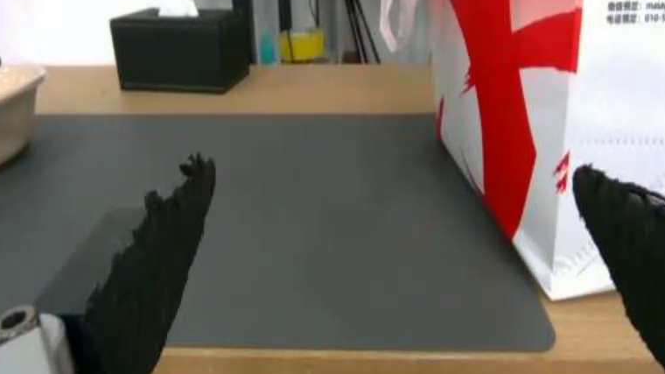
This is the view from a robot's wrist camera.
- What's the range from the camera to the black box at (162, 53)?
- I'd estimate 72.5 cm.
